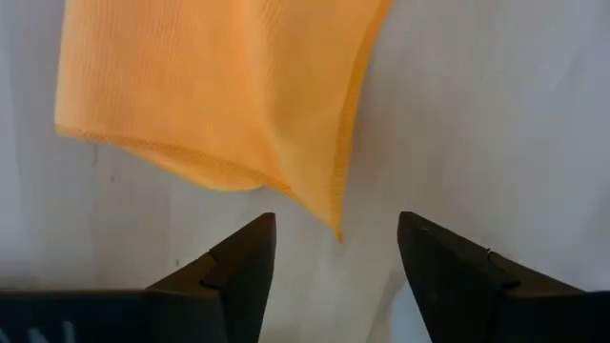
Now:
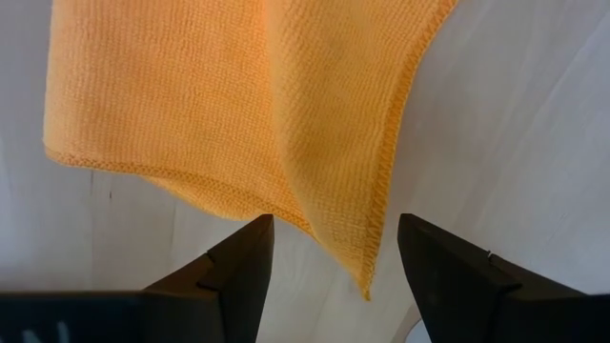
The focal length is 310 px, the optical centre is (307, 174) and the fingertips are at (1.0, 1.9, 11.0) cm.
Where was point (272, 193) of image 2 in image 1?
[257, 162]
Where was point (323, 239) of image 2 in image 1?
[301, 189]
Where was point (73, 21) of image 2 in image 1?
[84, 15]
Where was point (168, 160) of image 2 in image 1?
[163, 135]
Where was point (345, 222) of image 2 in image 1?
[317, 174]
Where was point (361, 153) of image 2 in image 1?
[328, 115]
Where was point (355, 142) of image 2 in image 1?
[323, 105]
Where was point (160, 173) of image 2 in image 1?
[157, 147]
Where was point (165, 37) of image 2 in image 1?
[160, 28]
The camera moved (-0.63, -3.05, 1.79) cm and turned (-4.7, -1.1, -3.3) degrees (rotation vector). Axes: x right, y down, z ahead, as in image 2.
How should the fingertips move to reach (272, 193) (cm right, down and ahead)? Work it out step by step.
Match in image 1: (257, 162)
Lens distortion: small
Corrected for the turn = (257, 162) rotated by (4.7, 1.1, 3.3) degrees = (264, 134)
Disparity in y = 134 - 193 = -59 px
Pixels from centre = 134 - 174 = -40 px
Depth = (focal length * move down - pixels from centre * move ahead) / disparity = (310 * (-3.05) - (-40) * 1.79) / (-59) = (-945.5 - (-71.6)) / (-59) = -873.9 / (-59) = 14.8 cm
Right of the camera = (x - centre x) * depth / focal length = (272 - 307) * 14.8 / 310 = -1.7 cm
Down from the camera = (y - centre y) * depth / focal length = (193 - 174) * 14.8 / 310 = 0.9 cm
From the fingertips = (right, down, depth) - fingertips = (-1.7, 0.9, 14.8) - (1.0, 1.9, 11.0) = (-2.7, -1.0, 3.8) cm
Would closing now pinch that exact spot? no
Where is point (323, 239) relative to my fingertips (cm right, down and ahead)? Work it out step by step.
Match in image 1: (301, 189)
Lens distortion: small
Corrected for the turn = (301, 189) rotated by (4.7, 1.1, 3.3) degrees = (307, 163)
Disparity in y = 163 - 239 = -76 px
Pixels from centre = 163 - 174 = -11 px
Depth = (focal length * move down - pixels from centre * move ahead) / disparity = (310 * (-3.05) - (-11) * 1.79) / (-76) = (-945.5 - (-19.69)) / (-76) = -925.81 / (-76) = 12.2 cm
Right of the camera = (x - centre x) * depth / focal length = (323 - 307) * 12.2 / 310 = 0.6 cm
Down from the camera = (y - centre y) * depth / focal length = (239 - 174) * 12.2 / 310 = 2.6 cm
From the fingertips = (right, down, depth) - fingertips = (0.6, 2.6, 12.2) - (1.0, 1.9, 11.0) = (-0.4, 0.7, 1.2) cm
Would closing now pinch that exact spot? maybe
